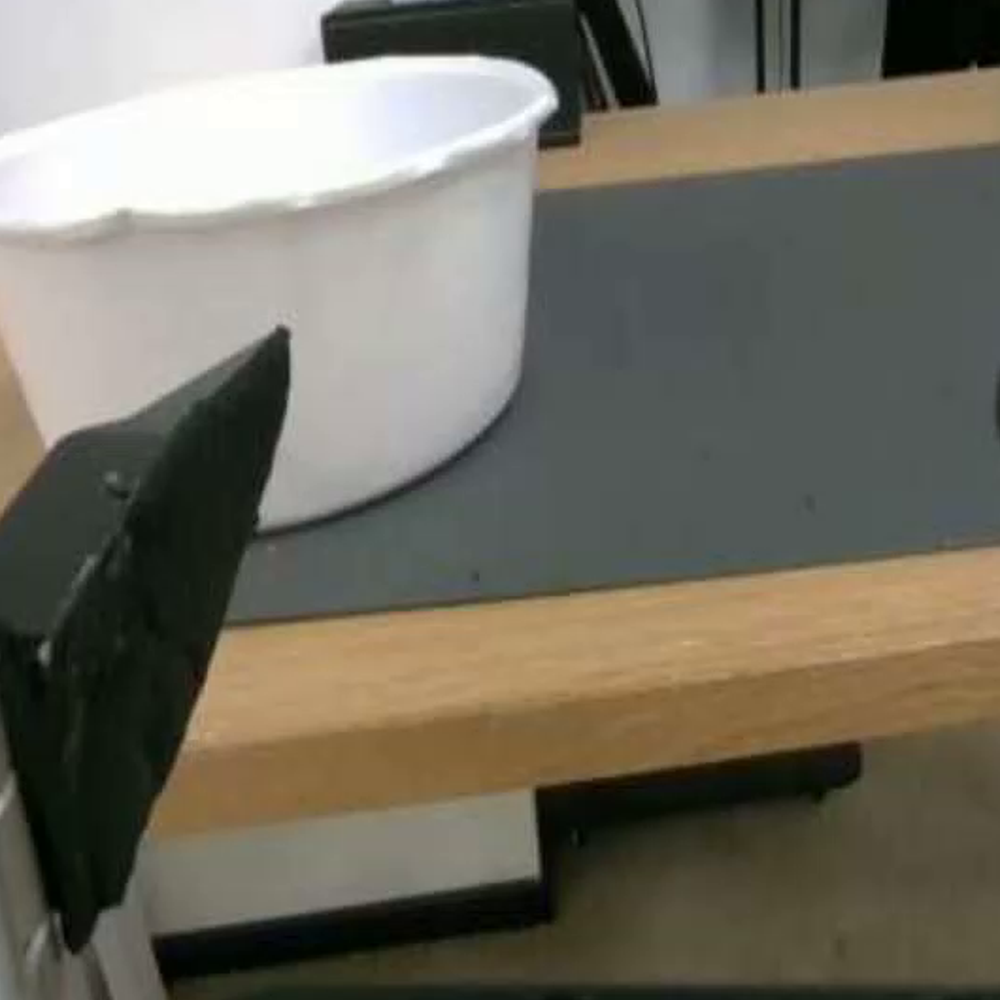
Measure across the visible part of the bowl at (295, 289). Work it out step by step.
Actual size: about 18.5 cm
Opposite edges: (12, 367), (532, 225)
Apparent size = sqrt((532 - 12)^2 + (367 - 225)^2) = 539 px
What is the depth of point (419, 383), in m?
0.32
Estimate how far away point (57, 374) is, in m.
0.30
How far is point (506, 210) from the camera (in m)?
0.33
